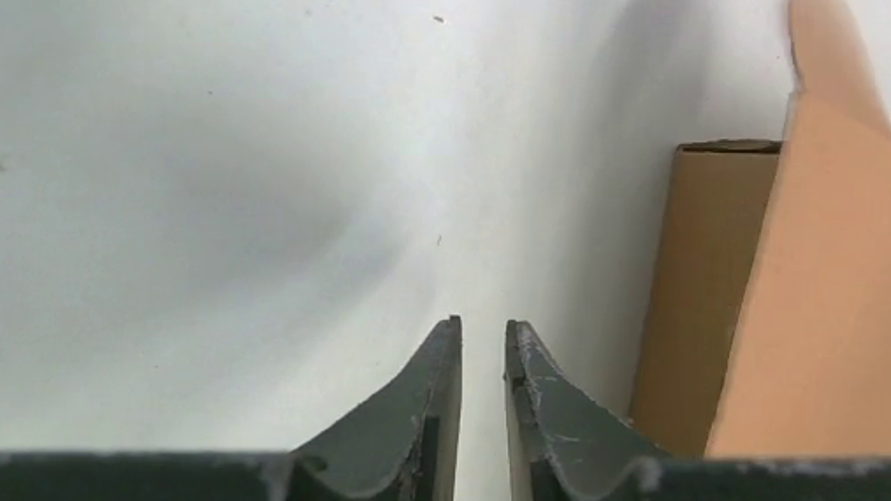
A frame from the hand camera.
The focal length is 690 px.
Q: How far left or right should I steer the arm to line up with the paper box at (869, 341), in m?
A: Right by 0.120 m
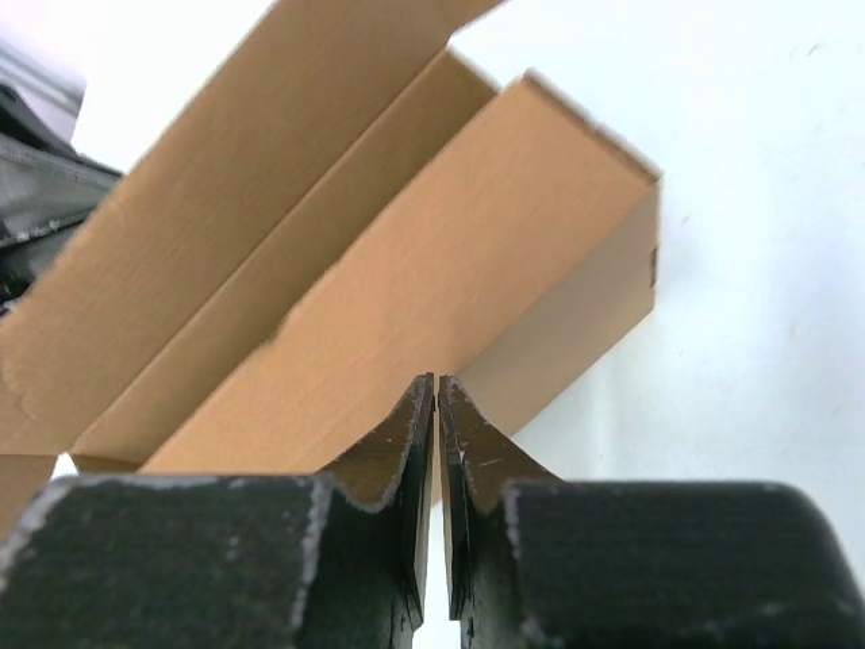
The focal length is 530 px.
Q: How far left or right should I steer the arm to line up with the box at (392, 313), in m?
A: Left by 0.013 m
